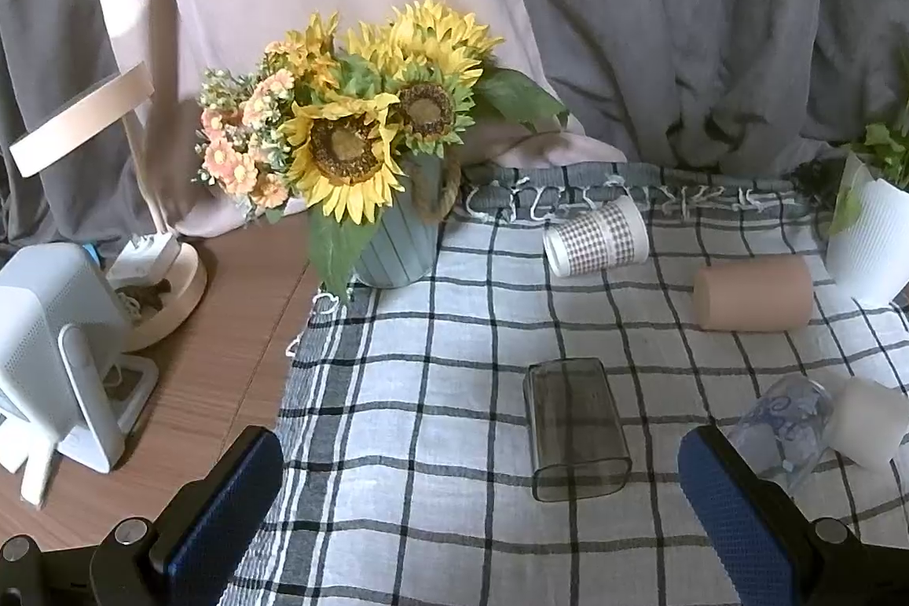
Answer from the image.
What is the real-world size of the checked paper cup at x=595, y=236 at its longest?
Around 10.4 cm
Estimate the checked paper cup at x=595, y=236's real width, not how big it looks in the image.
Around 6.0 cm
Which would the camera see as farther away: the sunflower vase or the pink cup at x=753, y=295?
The sunflower vase
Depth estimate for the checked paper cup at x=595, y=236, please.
Around 45.9 cm
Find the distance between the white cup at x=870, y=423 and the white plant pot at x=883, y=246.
Around 21.2 cm
